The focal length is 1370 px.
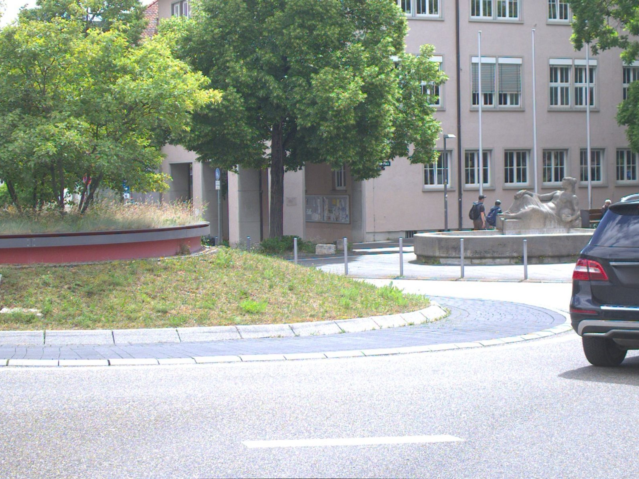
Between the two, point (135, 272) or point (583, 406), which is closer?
point (583, 406)

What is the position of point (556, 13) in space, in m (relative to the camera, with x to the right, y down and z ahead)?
(9.88, -9.35, 57.16)

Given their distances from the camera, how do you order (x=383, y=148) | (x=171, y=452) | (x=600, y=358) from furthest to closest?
(x=383, y=148), (x=600, y=358), (x=171, y=452)

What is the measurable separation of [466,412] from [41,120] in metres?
9.70

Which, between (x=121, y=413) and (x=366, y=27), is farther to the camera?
(x=366, y=27)

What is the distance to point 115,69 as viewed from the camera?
62.7 feet

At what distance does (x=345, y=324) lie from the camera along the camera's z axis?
17.5m

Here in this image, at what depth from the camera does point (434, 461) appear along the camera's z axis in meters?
8.72

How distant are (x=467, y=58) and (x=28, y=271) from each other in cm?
3986

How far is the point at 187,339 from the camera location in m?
16.1

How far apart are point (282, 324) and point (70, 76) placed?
4.65 metres

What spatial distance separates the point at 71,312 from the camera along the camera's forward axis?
16524 mm

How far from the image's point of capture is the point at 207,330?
16385mm

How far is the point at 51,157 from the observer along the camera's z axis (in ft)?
57.9

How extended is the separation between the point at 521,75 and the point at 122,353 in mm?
43394

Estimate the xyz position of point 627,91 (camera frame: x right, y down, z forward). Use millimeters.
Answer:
(13208, -6320, 58833)

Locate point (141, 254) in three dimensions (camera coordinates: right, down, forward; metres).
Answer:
(-2.45, 0.20, 18.79)

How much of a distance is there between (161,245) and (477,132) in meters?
38.0

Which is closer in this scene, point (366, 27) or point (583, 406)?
point (583, 406)

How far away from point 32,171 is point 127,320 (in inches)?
125

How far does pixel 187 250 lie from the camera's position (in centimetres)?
1971

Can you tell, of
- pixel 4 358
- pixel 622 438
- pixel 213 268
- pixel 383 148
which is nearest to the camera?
pixel 622 438

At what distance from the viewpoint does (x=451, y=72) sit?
5523cm
